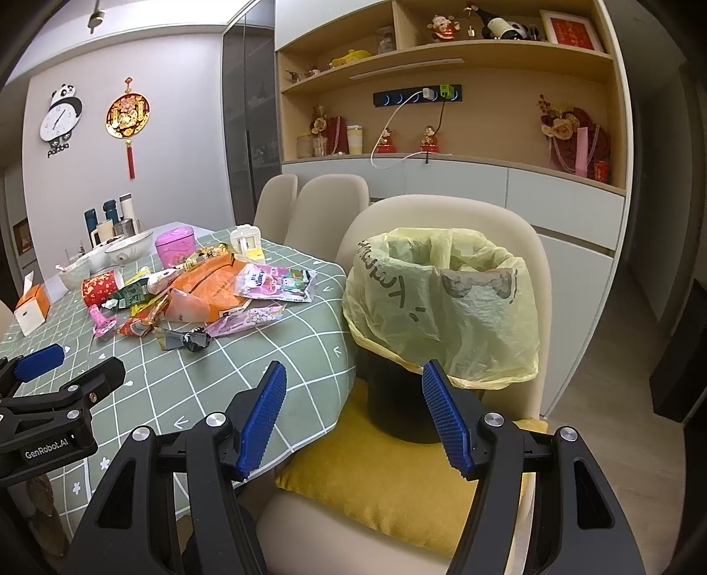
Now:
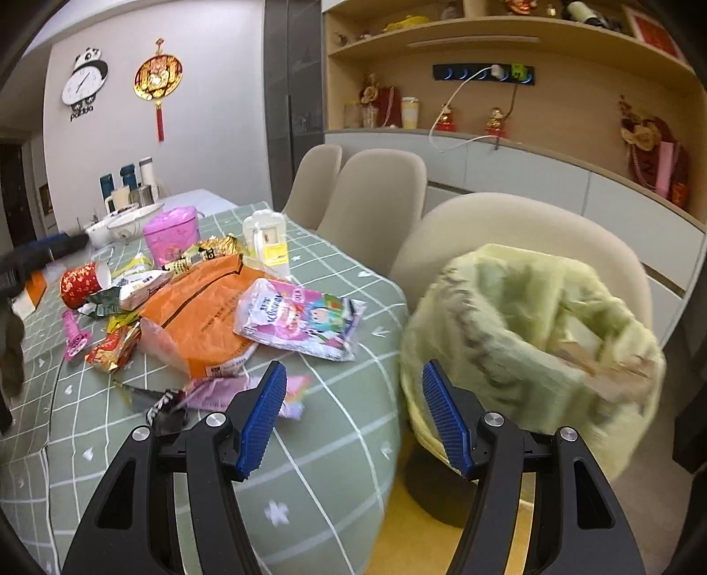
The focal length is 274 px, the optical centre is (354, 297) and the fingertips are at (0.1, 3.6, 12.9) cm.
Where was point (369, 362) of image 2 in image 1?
[321, 302]
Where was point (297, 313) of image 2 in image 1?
[274, 281]
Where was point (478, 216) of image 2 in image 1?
[397, 212]
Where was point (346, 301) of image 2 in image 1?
[304, 272]
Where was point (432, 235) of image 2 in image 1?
[361, 229]
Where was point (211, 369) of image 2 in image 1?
[223, 312]
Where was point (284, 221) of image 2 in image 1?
[259, 232]
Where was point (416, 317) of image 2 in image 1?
[349, 276]
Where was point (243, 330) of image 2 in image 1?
[241, 292]
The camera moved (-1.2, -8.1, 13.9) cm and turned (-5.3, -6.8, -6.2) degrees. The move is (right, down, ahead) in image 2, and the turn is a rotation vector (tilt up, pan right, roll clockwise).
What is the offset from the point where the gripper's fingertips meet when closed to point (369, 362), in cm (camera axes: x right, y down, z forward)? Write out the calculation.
In image 1: (321, 302)
Lens distortion: small
Corrected for the turn = (321, 302) rotated by (5.3, 6.8, 6.2) degrees = (355, 275)
Disparity in y = 275 - 362 = -87 px
Pixels from centre = 275 - 297 = -22 px
Depth = (focal length * move down - pixels from centre * move ahead) / disparity = (274 * (-8.1) - (-22) * 13.9) / (-87) = (-2219.4 - (-305.8)) / (-87) = -1913.6 / (-87) = 22.0 cm
Right of the camera = (x - centre x) * depth / focal length = (369 - 354) * 22.0 / 274 = 1.2 cm
Down from the camera = (y - centre y) * depth / focal length = (362 - 297) * 22.0 / 274 = 5.2 cm
From the fingertips = (right, down, depth) - fingertips = (1.2, 5.2, 22.0) - (0.1, 3.6, 12.9) = (1.1, 1.6, 9.1) cm
Is that point where the fingertips would close? no
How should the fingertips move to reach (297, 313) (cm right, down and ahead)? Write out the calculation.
In image 1: (274, 281)
Lens distortion: small
Corrected for the turn = (274, 281) rotated by (5.3, 6.8, 6.2) degrees = (311, 249)
Disparity in y = 249 - 313 = -64 px
Pixels from centre = 249 - 297 = -48 px
Depth = (focal length * move down - pixels from centre * move ahead) / disparity = (274 * (-8.1) - (-48) * 13.9) / (-64) = (-2219.4 - (-667.2)) / (-64) = -1552.2 / (-64) = 24.3 cm
Right of the camera = (x - centre x) * depth / focal length = (297 - 354) * 24.3 / 274 = -5.1 cm
Down from the camera = (y - centre y) * depth / focal length = (313 - 297) * 24.3 / 274 = 1.4 cm
From the fingertips = (right, down, depth) - fingertips = (-5.1, 1.4, 24.3) - (0.1, 3.6, 12.9) = (-5.2, -2.2, 11.4) cm
Is that point where the fingertips would close? no
